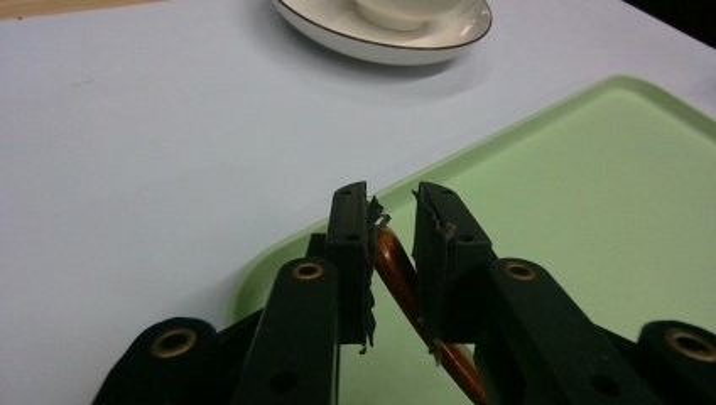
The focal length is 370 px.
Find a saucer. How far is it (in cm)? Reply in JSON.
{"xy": [379, 46], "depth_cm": 23.1}
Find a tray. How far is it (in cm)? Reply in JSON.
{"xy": [585, 186], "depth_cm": 22.9}
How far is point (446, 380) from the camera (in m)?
0.142
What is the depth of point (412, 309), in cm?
9.3
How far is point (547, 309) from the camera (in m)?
0.061
